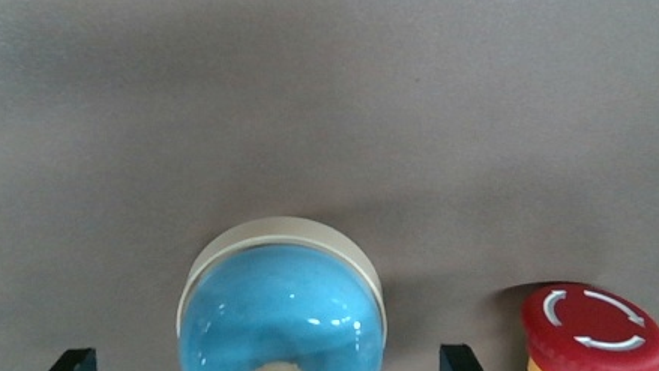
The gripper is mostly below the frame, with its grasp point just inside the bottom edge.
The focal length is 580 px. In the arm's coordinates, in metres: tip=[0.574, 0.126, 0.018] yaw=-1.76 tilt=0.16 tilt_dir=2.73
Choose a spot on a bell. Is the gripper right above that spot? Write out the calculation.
Bell: at (281, 326)
Where the gripper would land: (268, 356)
Error right in the picture ~ 0.005 m
Error up in the picture ~ 0.016 m
Picture right, in the arm's axes = (cos(yaw), sin(yaw)) = (cos(-1.76), sin(-1.76)) = (-0.188, -0.982)
Picture up, in the arm's axes = (-sin(yaw), cos(yaw)) = (0.982, -0.188)
Move = error right * picture right + error up * picture up = 0.005 * (-0.188, -0.982) + 0.016 * (0.982, -0.188) = (0.015, -0.008) m
New position = tip + move = (0.574, 0.126) + (0.015, -0.008) = (0.589, 0.118) m
Distance to move = sqrt(0.015**2 + (-0.008)**2) = 0.017 m
Lined up (within 0.02 m)? 0.017 < 0.02, so yes
